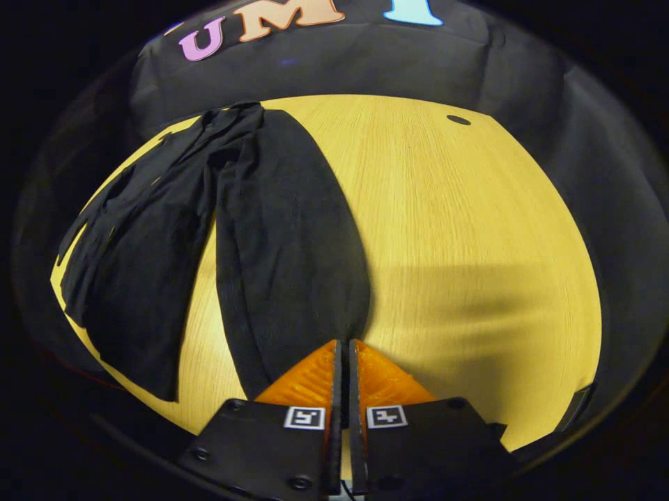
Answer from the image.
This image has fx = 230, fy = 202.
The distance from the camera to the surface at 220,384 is 12 cm.
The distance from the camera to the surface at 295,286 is 15 cm.
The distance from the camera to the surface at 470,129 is 33 cm.
